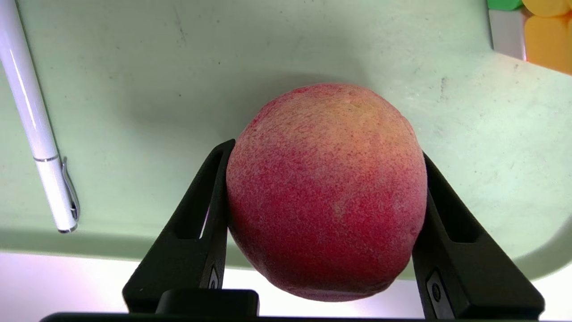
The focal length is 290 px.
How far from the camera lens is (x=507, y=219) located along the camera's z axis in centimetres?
16.5

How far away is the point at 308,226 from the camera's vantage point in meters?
0.081

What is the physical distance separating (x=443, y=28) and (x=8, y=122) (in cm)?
19.7

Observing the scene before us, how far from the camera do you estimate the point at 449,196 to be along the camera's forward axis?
0.092 meters

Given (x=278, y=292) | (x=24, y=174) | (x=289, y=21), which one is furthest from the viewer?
(x=278, y=292)

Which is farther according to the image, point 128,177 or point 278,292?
point 278,292

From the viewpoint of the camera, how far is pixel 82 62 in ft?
0.397

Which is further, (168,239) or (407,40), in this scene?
(407,40)

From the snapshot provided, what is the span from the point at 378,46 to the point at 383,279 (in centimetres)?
8.9

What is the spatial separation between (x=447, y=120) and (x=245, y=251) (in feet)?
0.355

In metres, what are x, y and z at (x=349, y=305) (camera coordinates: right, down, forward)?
(0.043, 0.099, 0.202)

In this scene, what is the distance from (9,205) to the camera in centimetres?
15.9

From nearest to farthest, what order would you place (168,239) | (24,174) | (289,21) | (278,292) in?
1. (168,239)
2. (289,21)
3. (24,174)
4. (278,292)

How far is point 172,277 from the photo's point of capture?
0.069 meters

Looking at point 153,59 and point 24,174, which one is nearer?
point 153,59

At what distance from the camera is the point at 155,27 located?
0.375 feet

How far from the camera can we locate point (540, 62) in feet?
0.318

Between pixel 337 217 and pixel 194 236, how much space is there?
0.044m

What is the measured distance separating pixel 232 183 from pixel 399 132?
54 mm

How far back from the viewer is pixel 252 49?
0.119 m

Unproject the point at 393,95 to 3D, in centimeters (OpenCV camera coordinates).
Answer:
(4.6, -3.0, 12.9)

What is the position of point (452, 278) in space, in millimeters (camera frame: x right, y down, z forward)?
(41, 29, 71)

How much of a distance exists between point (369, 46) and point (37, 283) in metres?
0.253
